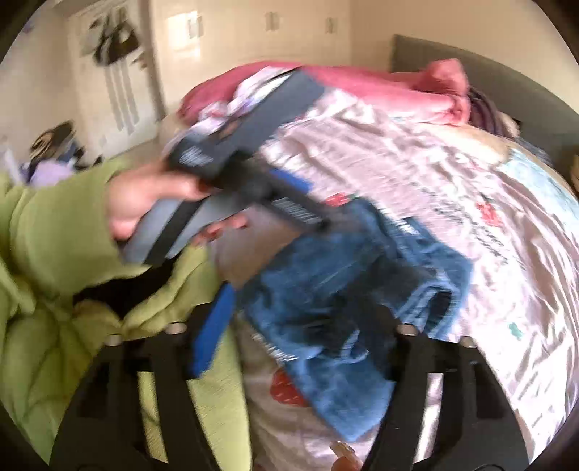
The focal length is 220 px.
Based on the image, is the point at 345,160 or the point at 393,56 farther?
the point at 393,56

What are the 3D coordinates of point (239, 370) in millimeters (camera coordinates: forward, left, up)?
(199, 53, -148)

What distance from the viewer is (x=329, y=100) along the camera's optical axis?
0.587m

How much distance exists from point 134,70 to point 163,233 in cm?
267.5

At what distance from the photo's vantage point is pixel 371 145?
18.22 inches

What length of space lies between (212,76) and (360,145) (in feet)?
6.637

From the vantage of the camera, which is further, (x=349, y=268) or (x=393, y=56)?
(x=393, y=56)

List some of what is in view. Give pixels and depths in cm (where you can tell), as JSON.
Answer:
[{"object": "pants", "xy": [344, 283], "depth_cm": 20.2}, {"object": "green sleeve", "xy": [54, 225]}]

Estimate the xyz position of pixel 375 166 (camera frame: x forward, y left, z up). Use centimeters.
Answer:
(40.3, -16.9, 12.6)

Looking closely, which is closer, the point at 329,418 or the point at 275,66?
the point at 329,418

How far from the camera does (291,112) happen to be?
0.454 feet

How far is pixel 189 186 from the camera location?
5.50 inches

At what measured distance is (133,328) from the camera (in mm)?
199

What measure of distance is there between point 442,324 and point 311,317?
0.127m

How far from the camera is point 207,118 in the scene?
1.865 feet

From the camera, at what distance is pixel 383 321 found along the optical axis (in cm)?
8.9

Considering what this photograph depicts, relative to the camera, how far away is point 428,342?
0.066 m

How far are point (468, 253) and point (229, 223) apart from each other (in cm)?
32.1
